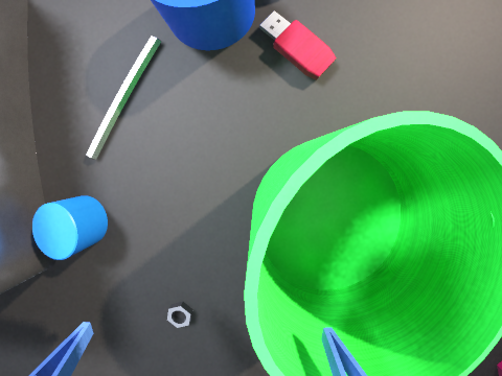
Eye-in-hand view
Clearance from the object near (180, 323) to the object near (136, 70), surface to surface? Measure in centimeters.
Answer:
9
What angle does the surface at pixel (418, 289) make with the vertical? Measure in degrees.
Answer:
0
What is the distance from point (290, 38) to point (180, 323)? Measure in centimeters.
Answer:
16
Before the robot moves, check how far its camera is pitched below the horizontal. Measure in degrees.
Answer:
85
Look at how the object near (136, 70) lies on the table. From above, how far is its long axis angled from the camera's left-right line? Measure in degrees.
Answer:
59
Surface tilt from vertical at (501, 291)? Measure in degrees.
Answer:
0
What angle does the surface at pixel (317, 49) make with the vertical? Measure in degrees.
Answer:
90
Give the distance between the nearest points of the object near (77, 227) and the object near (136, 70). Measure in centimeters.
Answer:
2
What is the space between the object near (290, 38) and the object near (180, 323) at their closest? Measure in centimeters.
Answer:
14
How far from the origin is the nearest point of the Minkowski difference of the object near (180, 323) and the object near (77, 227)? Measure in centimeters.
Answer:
6
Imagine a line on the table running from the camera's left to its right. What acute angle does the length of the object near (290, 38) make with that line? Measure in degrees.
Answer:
43
